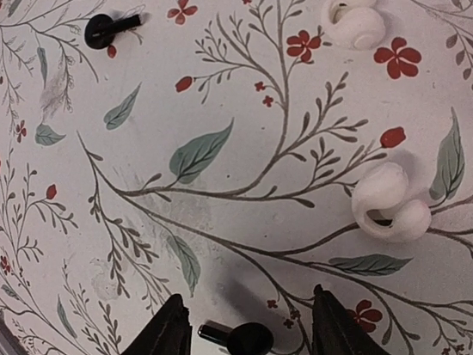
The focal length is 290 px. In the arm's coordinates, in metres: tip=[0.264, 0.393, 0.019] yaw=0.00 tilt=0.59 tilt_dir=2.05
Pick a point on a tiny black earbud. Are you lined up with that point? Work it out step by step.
Tiny black earbud: pixel (249, 342)
Going straight down, the gripper lands at: (257, 295)
Offset right in the image ≈ -0.002 m
Offset up in the image ≈ -0.018 m
Image right, in the arm's axes = (cos(yaw), sin(yaw)) = (cos(0.00), sin(0.00)) = (1.000, 0.000)
Image up, in the arm's axes = (-sin(yaw), cos(yaw)) = (0.000, 1.000)
Move = offset right × image right + offset up × image up = -0.002 × (1.000, 0.000) + (-0.018) × (0.000, 1.000) = (-0.002, -0.018) m
New position = tip + move = (0.264, 0.393) + (-0.002, -0.018) = (0.262, 0.375) m
Length of the move = √((-0.002)² + (-0.018)²) = 0.018 m
Lined up (within 0.02 m)? 0.018 < 0.02, so yes
